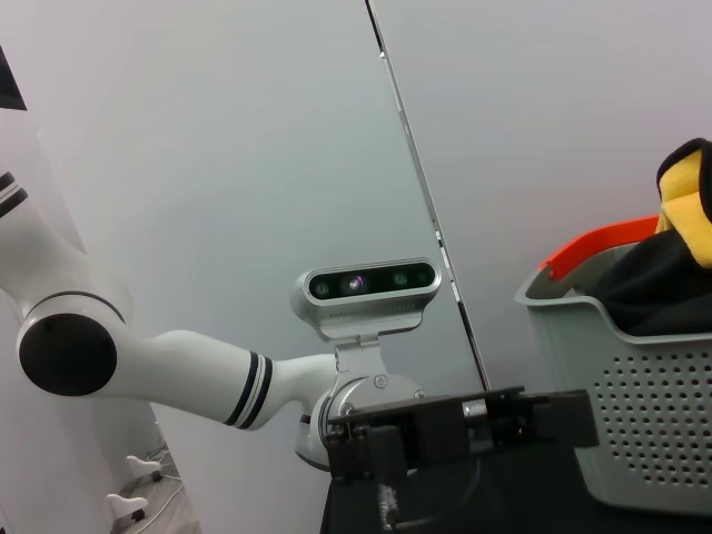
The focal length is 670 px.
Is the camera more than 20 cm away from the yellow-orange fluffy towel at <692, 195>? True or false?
True.
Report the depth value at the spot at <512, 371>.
79.2 cm.
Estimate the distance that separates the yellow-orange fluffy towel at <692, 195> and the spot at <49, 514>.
223.1 cm.
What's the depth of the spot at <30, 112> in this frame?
73.7 cm.
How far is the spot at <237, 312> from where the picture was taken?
77.8 cm.
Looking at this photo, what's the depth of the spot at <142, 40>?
72.6 cm.
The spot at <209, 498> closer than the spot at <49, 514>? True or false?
True.
